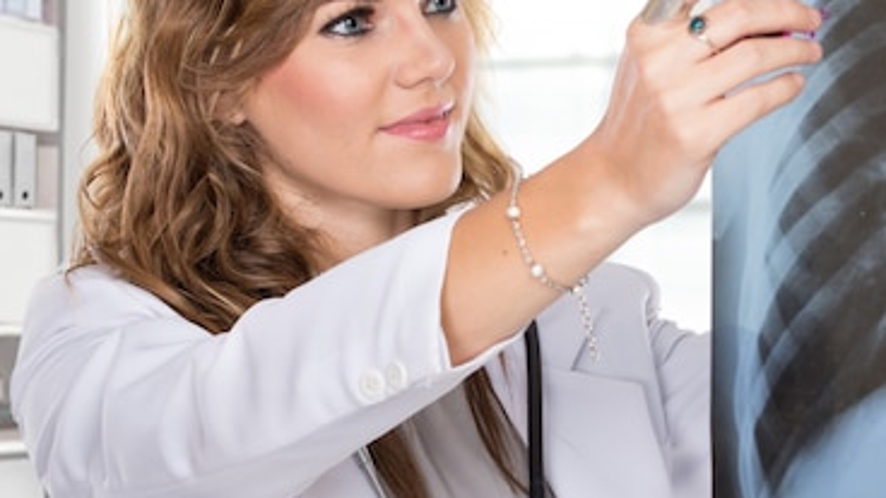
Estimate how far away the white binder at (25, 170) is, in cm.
637.5
